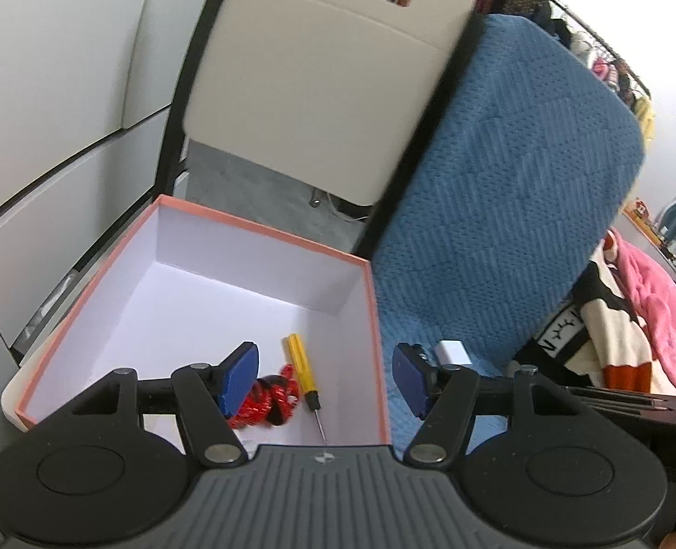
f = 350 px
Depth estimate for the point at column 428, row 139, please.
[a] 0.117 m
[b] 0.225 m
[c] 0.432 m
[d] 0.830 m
c
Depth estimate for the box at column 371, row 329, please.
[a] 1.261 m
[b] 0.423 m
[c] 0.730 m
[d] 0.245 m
b
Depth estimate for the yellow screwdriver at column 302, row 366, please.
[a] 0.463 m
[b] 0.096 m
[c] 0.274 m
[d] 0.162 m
a
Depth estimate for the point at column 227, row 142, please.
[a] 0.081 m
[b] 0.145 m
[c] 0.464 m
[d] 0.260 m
c
